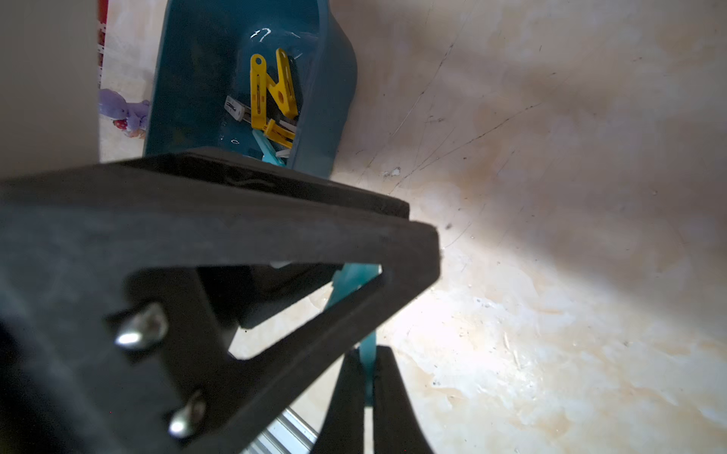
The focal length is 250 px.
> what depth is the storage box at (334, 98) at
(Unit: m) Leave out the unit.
0.178
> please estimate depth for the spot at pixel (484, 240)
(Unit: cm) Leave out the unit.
17.7
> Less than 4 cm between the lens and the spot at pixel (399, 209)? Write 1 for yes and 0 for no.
0
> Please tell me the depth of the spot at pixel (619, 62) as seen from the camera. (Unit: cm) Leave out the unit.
14.3
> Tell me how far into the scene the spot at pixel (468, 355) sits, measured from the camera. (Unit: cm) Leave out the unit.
18.6
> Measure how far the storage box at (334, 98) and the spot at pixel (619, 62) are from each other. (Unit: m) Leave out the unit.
0.168
